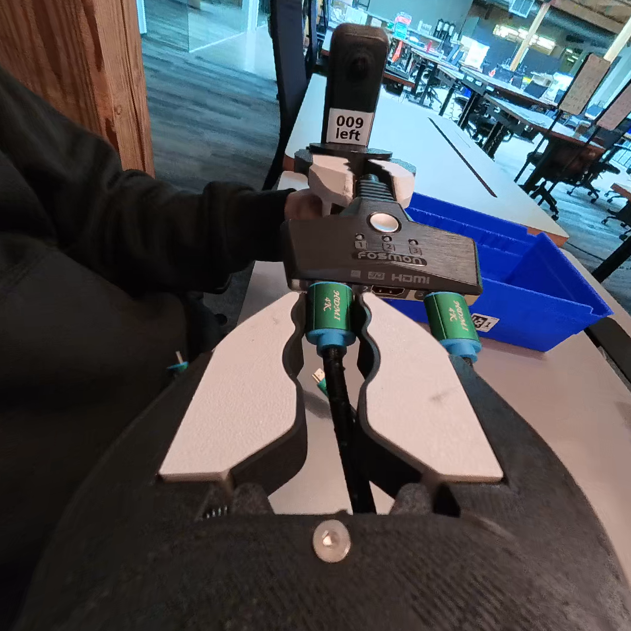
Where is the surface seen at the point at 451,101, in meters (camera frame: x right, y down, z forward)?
(2.110, -3.277, 4.840)

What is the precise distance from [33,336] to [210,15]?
6.345m

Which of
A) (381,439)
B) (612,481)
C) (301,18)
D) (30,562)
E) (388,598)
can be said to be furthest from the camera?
(301,18)

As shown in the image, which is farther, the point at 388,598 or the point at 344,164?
the point at 344,164

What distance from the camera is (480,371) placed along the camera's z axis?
0.412 m

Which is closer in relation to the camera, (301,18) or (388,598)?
(388,598)

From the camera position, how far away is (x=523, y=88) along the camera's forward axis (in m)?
3.982

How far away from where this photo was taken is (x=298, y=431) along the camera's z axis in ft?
0.237

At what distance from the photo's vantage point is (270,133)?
3.082m

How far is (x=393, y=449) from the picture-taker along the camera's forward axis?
6.7cm

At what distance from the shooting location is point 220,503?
6.3 centimetres

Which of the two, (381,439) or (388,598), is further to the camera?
(381,439)

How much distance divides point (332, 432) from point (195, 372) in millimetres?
240

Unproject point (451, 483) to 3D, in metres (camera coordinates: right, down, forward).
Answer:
(0.027, 0.033, 0.061)

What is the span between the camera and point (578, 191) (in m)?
4.641

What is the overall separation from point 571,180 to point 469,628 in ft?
14.078

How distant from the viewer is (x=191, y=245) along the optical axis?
0.340 meters

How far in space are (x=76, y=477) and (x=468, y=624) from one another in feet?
0.812

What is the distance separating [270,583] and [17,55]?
2.834 ft

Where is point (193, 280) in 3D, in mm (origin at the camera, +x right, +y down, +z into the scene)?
(-131, -37, 360)

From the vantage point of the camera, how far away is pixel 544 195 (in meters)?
3.384

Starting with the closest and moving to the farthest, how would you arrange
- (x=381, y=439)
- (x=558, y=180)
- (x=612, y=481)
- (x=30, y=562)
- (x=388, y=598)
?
1. (x=388, y=598)
2. (x=381, y=439)
3. (x=30, y=562)
4. (x=612, y=481)
5. (x=558, y=180)

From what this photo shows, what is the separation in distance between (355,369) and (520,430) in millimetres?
300
